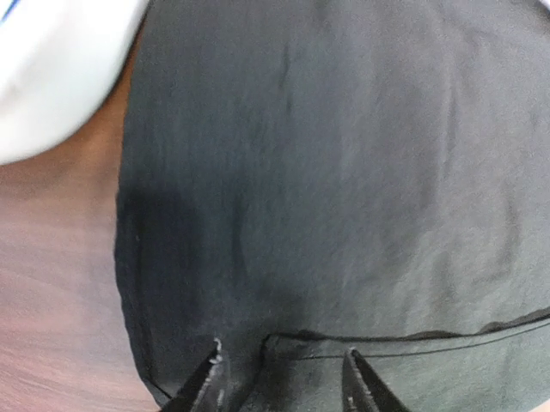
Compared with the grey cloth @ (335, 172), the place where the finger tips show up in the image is lower.
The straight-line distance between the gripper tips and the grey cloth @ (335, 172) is 7 centimeters.
